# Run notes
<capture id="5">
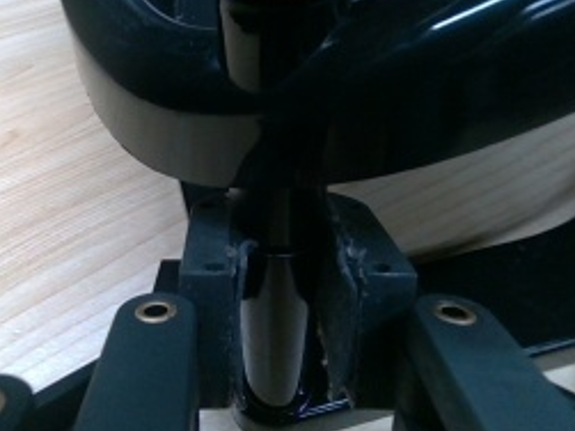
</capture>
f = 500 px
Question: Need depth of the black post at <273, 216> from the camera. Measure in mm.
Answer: It's about 85 mm away.

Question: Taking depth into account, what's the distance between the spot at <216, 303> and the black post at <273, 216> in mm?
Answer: They're about 18 mm apart.

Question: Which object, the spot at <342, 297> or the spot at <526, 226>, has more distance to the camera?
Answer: It would be the spot at <526, 226>.

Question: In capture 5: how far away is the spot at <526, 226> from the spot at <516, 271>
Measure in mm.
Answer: Approximately 27 mm.

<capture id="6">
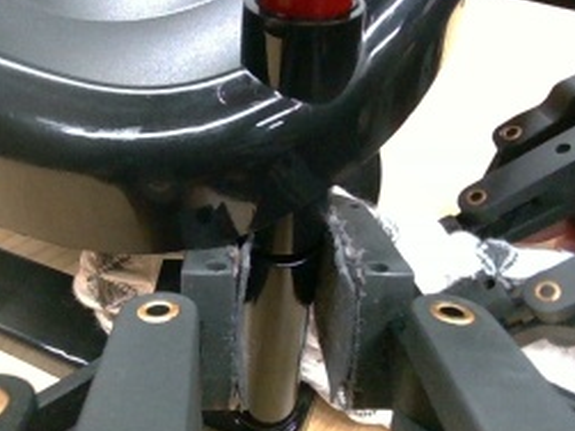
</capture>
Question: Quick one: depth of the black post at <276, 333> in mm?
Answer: Close to 101 mm.

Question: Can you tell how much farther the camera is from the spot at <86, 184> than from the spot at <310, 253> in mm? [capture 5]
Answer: Roughly 115 mm.

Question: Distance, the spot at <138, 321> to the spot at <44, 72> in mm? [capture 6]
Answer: Somewhere around 42 mm.

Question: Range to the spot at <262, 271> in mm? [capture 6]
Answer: About 93 mm.

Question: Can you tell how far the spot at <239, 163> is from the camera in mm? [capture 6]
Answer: Approximately 74 mm.

